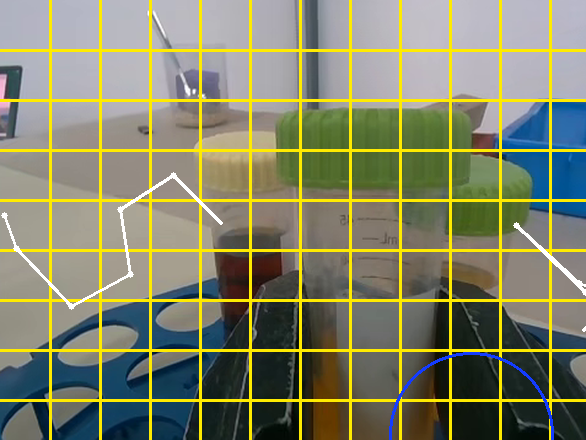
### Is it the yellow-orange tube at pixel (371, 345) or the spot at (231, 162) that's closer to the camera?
The yellow-orange tube at pixel (371, 345).

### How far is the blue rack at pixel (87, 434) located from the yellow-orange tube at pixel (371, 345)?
10.5 cm.

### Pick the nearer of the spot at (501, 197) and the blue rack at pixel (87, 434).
The spot at (501, 197).

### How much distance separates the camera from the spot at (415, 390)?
8.0 cm.

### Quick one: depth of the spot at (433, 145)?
6.8 cm.

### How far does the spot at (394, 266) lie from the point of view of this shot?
7.2 cm.

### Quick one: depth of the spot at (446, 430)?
7.7 cm.

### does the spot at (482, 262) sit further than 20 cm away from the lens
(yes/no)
No.

